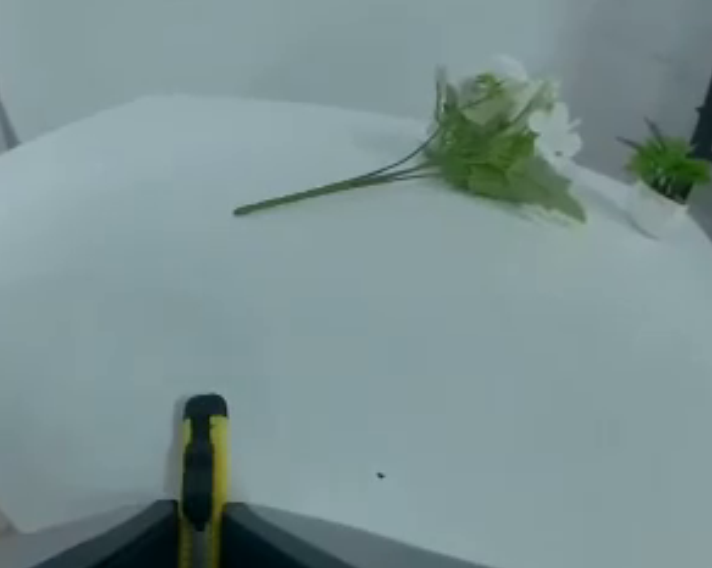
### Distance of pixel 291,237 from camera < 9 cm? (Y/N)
N

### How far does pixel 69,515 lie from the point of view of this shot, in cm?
approximately 7.8 cm

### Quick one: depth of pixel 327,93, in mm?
approximately 803 mm

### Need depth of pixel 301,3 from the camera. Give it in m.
approximately 0.683 m

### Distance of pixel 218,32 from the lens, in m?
approximately 0.692 m

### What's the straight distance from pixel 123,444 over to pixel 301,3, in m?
approximately 0.857 m

